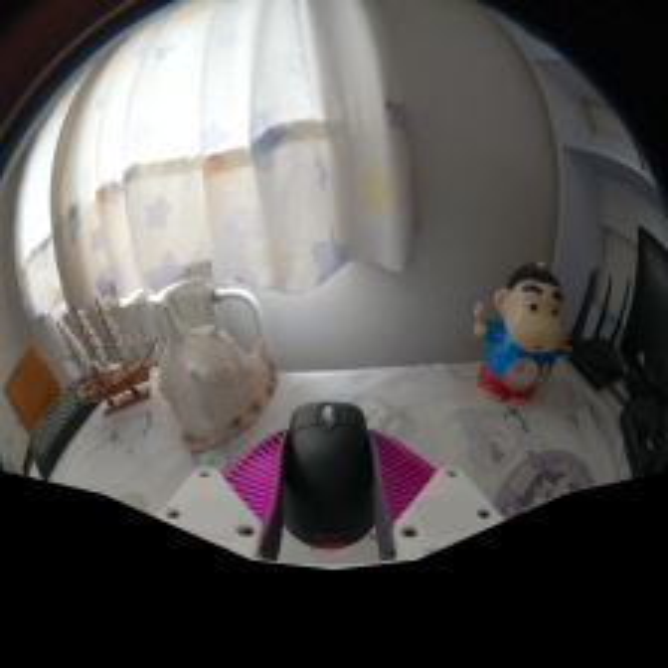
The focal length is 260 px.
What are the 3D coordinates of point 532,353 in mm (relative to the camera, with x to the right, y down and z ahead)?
(292, 30, 301)

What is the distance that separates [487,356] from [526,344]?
96mm

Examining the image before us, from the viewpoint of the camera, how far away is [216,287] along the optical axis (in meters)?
0.605

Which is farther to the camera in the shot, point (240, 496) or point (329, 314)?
point (329, 314)

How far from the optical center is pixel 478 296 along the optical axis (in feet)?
2.034

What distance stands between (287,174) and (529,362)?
1.616 feet

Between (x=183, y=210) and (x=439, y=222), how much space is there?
0.623m

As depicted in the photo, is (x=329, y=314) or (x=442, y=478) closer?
(x=442, y=478)

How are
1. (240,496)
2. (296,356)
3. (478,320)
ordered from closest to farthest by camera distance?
(240,496) < (478,320) < (296,356)

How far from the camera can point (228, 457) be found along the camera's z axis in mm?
317

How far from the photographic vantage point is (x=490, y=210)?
1.638ft

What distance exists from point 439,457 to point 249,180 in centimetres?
56.9

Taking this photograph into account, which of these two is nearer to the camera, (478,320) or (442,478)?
(442,478)

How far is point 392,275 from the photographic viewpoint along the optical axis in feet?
2.022

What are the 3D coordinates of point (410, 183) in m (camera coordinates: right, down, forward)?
(0.146, -0.288, 0.428)

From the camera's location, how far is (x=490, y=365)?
36.6 cm

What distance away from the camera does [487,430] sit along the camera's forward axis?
324mm

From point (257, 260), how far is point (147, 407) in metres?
0.373

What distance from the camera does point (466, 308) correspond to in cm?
64.0

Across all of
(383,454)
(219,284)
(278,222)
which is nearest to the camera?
(383,454)

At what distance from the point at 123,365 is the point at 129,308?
1.022 ft

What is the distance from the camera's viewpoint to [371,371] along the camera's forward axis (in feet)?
1.524

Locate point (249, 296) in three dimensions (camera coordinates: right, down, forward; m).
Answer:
(-0.205, -0.087, 0.602)
